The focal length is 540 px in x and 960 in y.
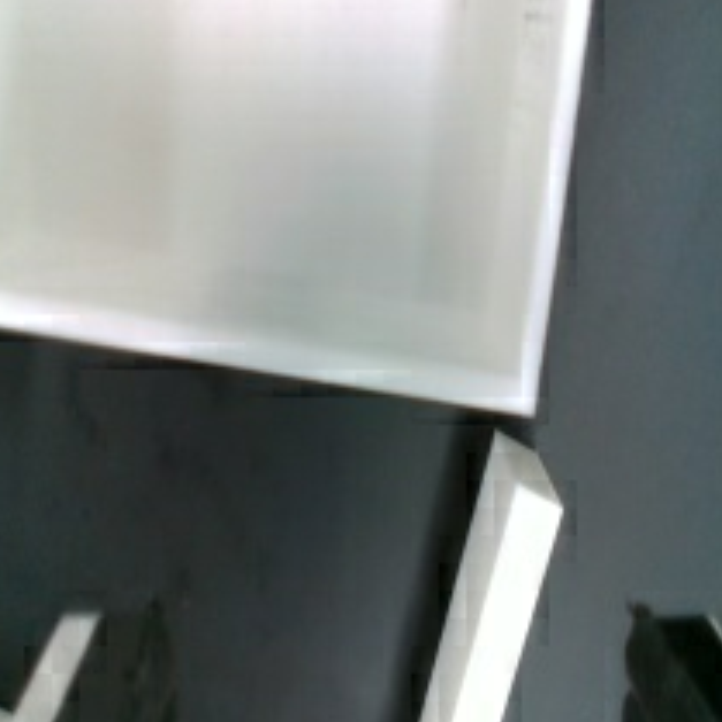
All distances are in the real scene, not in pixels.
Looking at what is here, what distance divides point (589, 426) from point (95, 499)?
0.726 ft

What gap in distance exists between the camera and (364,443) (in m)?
0.244

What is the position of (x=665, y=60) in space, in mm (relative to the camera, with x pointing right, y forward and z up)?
(121, 218, 67)

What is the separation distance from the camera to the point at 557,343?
239mm

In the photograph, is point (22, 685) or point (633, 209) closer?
point (633, 209)

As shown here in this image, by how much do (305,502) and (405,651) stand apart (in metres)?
0.066

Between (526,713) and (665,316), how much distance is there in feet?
0.412

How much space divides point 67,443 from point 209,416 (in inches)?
2.41

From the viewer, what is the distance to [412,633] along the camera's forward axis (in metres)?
0.263

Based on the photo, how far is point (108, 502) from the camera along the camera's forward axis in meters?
0.243

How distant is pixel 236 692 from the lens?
0.866ft

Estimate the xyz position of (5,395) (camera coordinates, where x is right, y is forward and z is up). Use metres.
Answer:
(-0.151, 0.232, -0.008)

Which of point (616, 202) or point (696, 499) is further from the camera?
point (696, 499)

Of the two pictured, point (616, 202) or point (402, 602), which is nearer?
point (616, 202)

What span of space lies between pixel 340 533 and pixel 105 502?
10.5 centimetres

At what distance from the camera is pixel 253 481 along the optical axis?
244mm

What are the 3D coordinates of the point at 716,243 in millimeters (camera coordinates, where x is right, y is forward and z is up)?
(152, 233, 28)

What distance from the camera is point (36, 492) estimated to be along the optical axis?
0.790ft

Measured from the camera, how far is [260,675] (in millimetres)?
263

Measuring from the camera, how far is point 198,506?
24.5cm

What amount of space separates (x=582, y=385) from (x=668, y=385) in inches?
1.54
